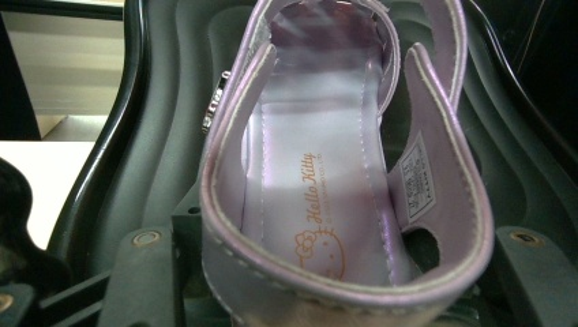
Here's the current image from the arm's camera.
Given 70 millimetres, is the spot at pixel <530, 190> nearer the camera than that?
No.
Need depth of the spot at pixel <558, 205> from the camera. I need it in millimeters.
170
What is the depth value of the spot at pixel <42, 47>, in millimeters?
1030
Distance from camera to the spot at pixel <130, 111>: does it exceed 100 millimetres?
Yes.
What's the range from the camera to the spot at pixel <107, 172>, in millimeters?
136
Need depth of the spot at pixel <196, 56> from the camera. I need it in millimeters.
191
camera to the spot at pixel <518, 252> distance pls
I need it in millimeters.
62
